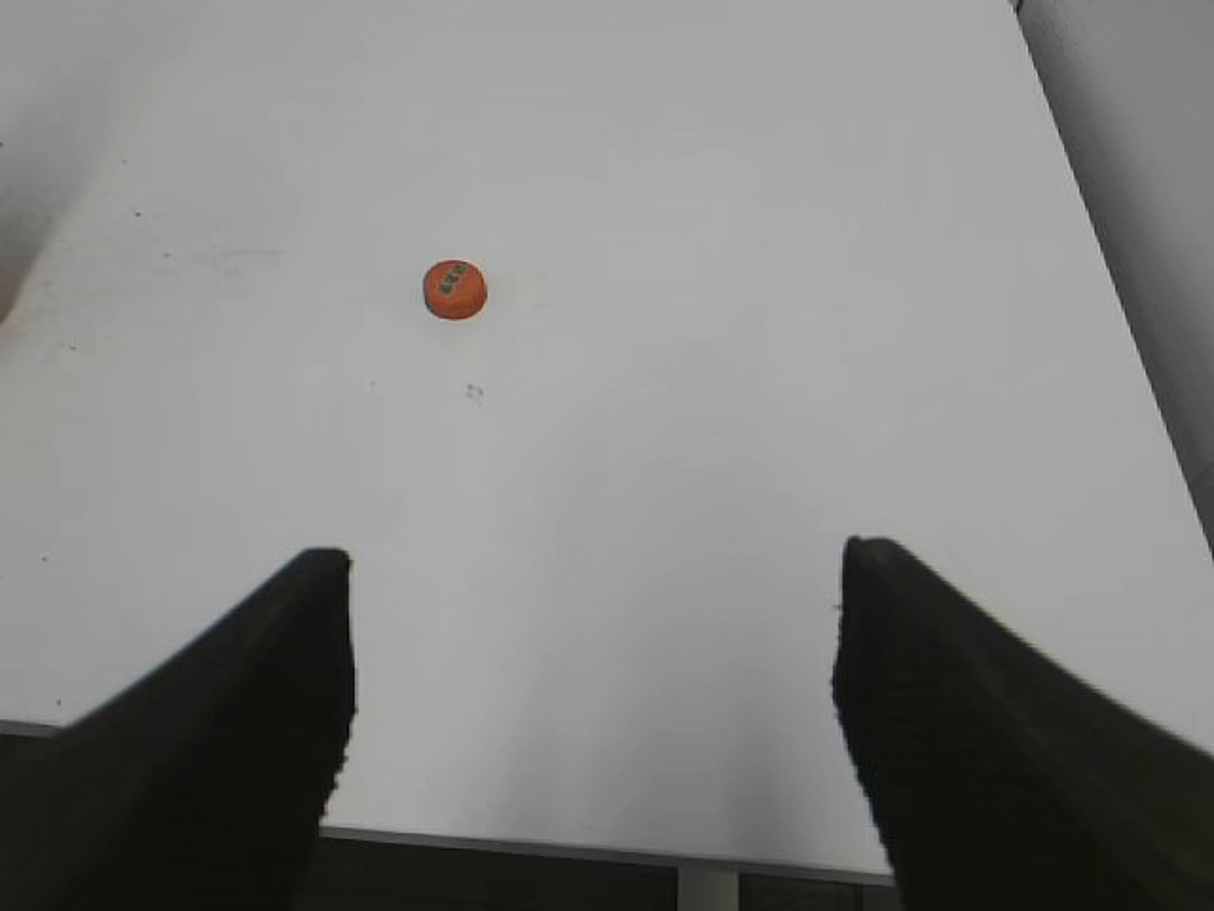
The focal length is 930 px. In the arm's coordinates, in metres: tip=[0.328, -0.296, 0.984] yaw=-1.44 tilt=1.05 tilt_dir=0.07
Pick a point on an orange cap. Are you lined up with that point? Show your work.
Orange cap: at (458, 293)
Spot straight below the gripper: (532, 901)
Error right in the image ≈ -0.041 m
Error up in the image ≈ 0.247 m
Image right, in the arm's axes = (cos(yaw), sin(yaw)) = (cos(-1.44), sin(-1.44)) = (0.130, -0.991)
Image up, in the arm's axes = (-sin(yaw), cos(yaw)) = (0.991, 0.130)
Move = error right · image right + error up · image up = -0.041 · (0.130, -0.991) + 0.247 · (0.991, 0.130) = (0.239, 0.073) m
Goal = tip + move = (0.328, -0.296) + (0.239, 0.073) = (0.567, -0.223) m
Length of the move = √(0.239² + 0.073²) = 0.250 m
Lined up (within 0.02 m)? 0.250 ≥ 0.02, so no
